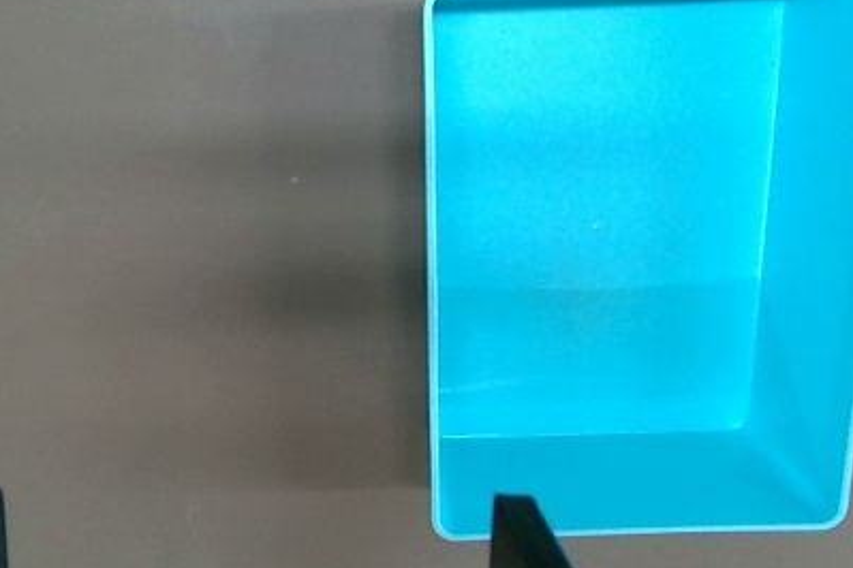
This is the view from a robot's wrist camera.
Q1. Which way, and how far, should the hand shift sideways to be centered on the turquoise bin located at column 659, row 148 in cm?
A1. 23.7 cm right

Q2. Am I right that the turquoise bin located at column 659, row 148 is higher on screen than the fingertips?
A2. yes

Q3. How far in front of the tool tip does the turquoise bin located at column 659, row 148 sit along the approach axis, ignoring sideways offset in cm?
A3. 37.0 cm

